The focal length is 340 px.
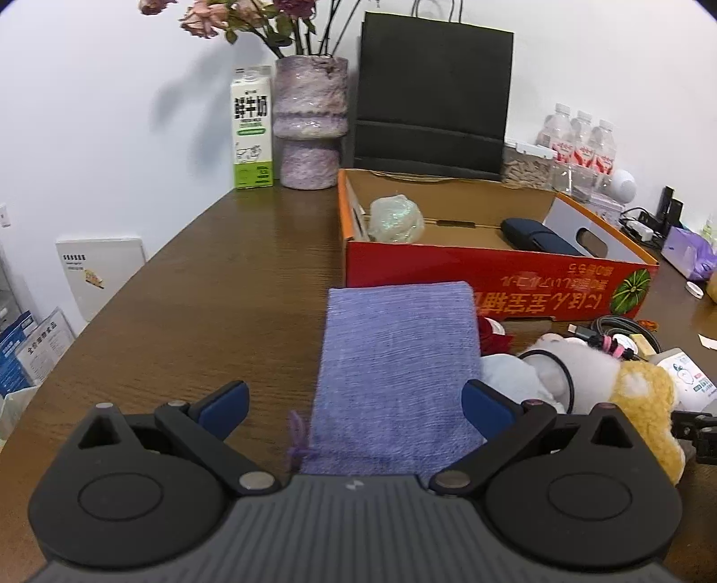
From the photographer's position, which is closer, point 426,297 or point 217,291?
point 426,297

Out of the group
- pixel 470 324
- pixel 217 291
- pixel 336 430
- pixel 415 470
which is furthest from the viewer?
pixel 217 291

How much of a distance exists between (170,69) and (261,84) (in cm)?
28.3

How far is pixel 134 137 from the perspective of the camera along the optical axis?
0.613 metres

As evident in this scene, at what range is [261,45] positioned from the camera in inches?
20.13

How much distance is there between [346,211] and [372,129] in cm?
31.6

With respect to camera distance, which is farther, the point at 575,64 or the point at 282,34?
the point at 575,64

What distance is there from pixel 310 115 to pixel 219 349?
41.9cm

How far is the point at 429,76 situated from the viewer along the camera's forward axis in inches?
17.64

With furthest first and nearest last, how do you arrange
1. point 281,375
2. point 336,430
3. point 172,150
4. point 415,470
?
point 172,150
point 281,375
point 336,430
point 415,470

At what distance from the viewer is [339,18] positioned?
1.531 ft

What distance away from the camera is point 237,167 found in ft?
1.832

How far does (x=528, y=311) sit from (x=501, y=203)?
238 millimetres

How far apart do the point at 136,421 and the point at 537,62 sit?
0.787 meters

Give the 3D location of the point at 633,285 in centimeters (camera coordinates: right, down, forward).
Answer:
(28.2, -1.5, 25.2)

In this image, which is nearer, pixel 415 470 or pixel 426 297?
pixel 415 470

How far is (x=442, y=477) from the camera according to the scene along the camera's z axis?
0.198 ft

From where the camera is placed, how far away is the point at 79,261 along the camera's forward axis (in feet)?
2.647

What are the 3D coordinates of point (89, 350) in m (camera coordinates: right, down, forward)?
(-0.228, 0.043, 0.218)

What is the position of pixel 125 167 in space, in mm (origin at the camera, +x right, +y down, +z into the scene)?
(-583, -336, 655)

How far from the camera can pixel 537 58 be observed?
18.61 inches

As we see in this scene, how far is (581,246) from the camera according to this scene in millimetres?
372

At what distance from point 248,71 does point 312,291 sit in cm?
47.0
